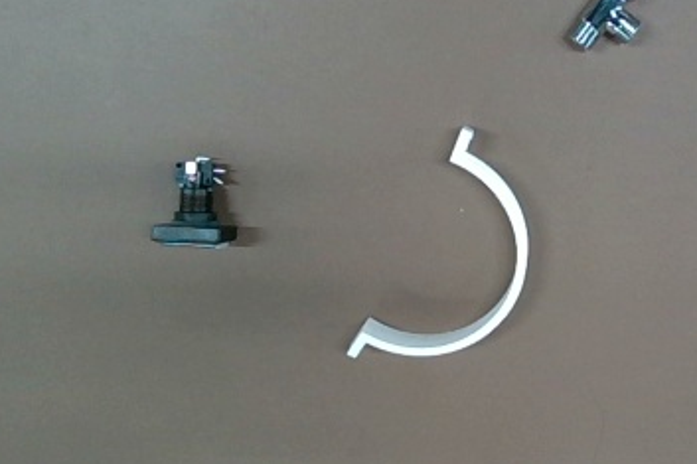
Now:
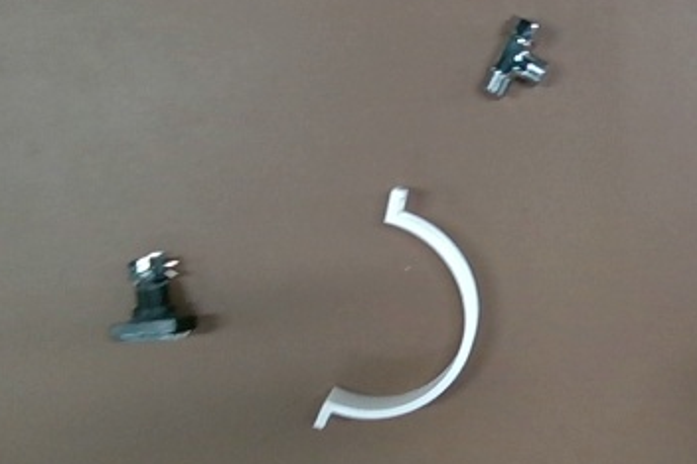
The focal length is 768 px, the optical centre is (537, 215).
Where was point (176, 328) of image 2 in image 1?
[218, 238]
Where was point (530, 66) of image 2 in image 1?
[622, 22]
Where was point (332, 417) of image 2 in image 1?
[366, 348]
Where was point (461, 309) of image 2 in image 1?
[510, 258]
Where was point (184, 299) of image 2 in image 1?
[228, 208]
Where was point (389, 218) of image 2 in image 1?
[453, 157]
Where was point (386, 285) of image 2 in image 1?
[437, 223]
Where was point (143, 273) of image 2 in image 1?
[190, 176]
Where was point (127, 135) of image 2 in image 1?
[189, 29]
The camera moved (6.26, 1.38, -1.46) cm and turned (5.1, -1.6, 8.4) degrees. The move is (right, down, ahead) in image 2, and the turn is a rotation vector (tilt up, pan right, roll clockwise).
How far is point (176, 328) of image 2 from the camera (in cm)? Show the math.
In image 1: (218, 238)
Lens distortion: small
Without the rotation = (218, 238) rotated by (-5.1, 1.6, -8.4) degrees = (252, 351)
Shift in x = 252 - 176 = 76 px
Pixels from centre = 252 - 537 = -285 px
Depth = (focal length * move right - pixels from centre * move ahead) / shift = (768 * 6.26 - (-285) * (-1.46)) / 76 = (4807.68 - 416.1) / 76 = 4391.58 / 76 = 57.8 cm
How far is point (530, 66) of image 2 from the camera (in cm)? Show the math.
In image 1: (622, 22)
Lens distortion: small
Without the rotation = (622, 22) rotated by (-5.1, 1.6, -8.4) degrees = (618, 81)
Shift in x = 618 - 530 = 88 px
Pixels from centre = 618 - 537 = 81 px
Depth = (focal length * move right - pixels from centre * move ahead) / shift = (768 * 6.26 - 81 * (-1.46)) / 88 = (4807.68 - (-118.26)) / 88 = 4925.94 / 88 = 56.0 cm
